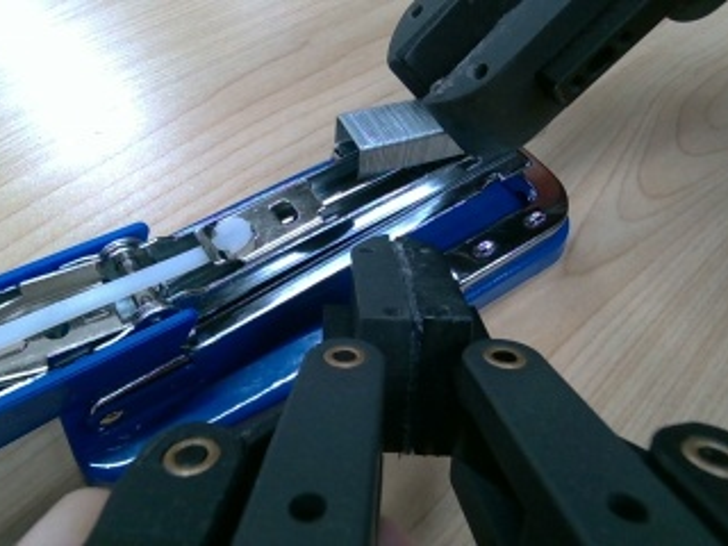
Pixel 149,392 lies at roughly 93 mm from the camera.
In the real scene, pixel 149,392 and pixel 71,321 are separated by 20 mm, point to point.
Pixel 440,71 sits 108 mm from the camera.
